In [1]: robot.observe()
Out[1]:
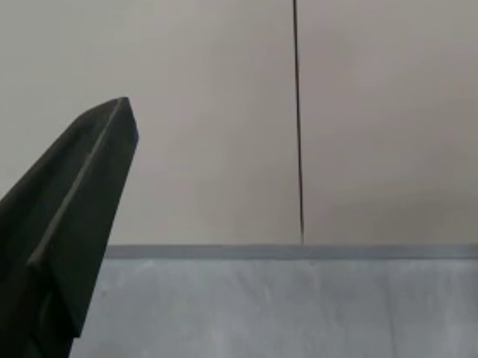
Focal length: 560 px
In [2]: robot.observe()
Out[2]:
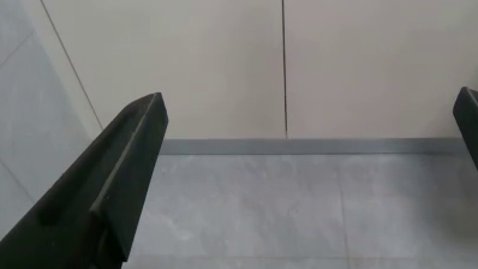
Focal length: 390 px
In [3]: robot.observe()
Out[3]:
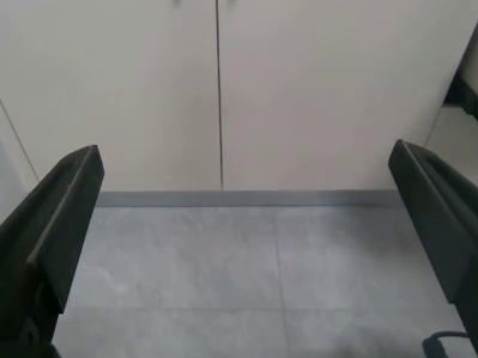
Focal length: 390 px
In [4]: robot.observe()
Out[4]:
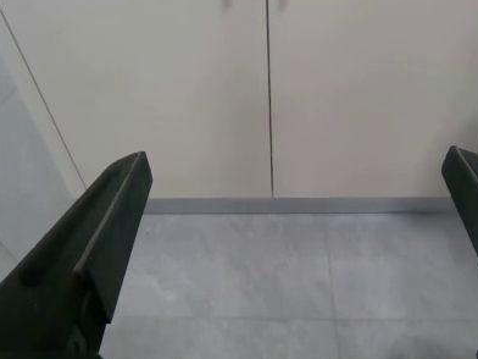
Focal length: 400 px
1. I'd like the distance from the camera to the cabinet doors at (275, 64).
64.6 cm
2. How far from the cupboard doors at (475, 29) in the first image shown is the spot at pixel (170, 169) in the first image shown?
36.9 cm
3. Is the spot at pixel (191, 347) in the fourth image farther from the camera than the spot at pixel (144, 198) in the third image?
no
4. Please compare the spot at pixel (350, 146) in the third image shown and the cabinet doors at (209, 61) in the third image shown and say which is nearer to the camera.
the cabinet doors at (209, 61) in the third image shown
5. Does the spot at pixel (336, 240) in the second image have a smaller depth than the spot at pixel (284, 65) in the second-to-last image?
no
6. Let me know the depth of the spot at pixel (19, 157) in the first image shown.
65.8 cm
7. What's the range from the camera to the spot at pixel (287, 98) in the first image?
55.6 cm
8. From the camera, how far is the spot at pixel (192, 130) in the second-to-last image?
75.7 cm
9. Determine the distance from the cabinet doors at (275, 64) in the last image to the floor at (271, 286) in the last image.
47.2 cm
